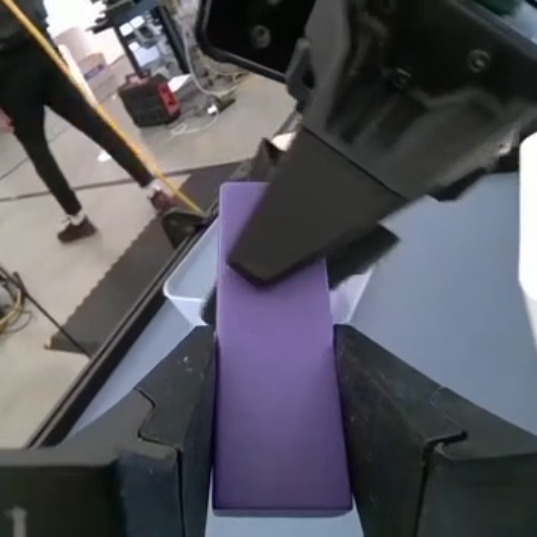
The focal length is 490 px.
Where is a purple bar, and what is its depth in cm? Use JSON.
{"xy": [279, 478], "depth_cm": 9.0}
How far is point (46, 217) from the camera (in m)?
3.576
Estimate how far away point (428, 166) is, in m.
0.104
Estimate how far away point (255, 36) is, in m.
0.167
